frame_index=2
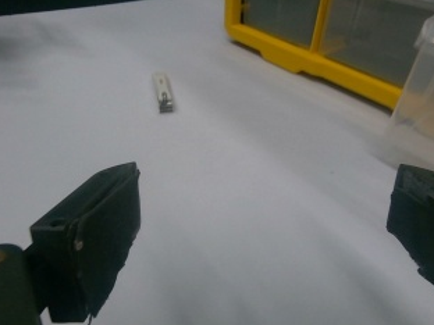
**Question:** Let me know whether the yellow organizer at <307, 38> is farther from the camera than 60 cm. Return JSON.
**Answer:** {"value": false}

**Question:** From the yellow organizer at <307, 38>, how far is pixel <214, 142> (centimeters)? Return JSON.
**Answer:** {"value_cm": 17.3}

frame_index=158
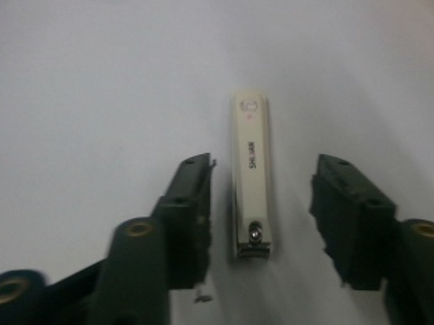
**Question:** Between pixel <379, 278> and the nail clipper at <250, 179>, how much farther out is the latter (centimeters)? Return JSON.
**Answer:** {"value_cm": 3.7}

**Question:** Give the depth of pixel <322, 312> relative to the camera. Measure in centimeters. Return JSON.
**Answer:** {"value_cm": 9.9}

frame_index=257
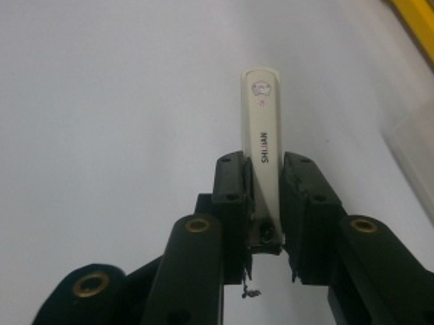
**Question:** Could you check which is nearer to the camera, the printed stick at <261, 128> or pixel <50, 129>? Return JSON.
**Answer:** {"value": "printed stick at <261, 128>"}

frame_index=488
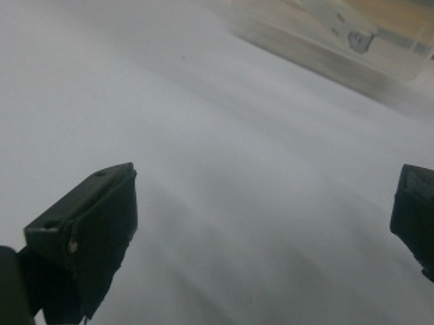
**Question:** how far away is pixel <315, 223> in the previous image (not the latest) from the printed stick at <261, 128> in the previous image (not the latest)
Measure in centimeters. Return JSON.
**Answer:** {"value_cm": 3.3}

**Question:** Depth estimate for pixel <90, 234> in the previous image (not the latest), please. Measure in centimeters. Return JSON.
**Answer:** {"value_cm": 19.6}

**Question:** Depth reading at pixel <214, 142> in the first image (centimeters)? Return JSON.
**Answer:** {"value_cm": 23.9}

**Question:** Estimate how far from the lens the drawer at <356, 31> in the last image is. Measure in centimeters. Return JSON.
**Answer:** {"value_cm": 15.0}

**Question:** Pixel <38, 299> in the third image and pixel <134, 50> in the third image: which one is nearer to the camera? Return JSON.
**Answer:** {"value": "pixel <38, 299> in the third image"}

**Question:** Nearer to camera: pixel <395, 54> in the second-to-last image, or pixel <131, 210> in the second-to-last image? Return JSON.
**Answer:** {"value": "pixel <131, 210> in the second-to-last image"}

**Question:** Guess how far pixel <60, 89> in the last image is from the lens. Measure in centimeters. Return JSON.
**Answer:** {"value_cm": 17.9}

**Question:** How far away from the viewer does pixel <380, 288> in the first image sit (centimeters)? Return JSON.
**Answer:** {"value_cm": 14.8}

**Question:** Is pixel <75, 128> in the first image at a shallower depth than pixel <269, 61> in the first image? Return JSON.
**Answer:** {"value": true}

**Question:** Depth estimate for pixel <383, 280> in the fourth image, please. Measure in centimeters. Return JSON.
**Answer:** {"value_cm": 11.8}

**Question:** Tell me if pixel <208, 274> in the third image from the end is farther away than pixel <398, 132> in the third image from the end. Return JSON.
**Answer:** {"value": false}

